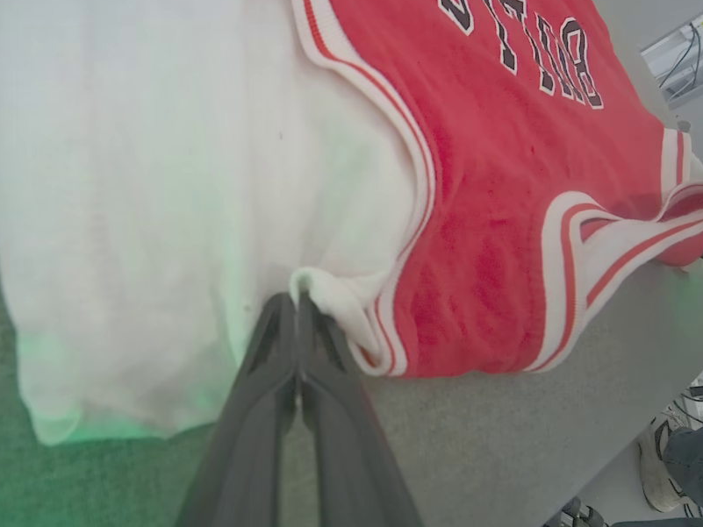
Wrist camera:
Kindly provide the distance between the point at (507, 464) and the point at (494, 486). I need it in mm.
11 mm
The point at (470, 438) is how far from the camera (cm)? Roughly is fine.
15 cm
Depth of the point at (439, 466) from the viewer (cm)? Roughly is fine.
14 cm
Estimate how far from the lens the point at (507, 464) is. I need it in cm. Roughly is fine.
16 cm
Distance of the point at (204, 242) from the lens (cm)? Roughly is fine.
9 cm
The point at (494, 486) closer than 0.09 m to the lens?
no
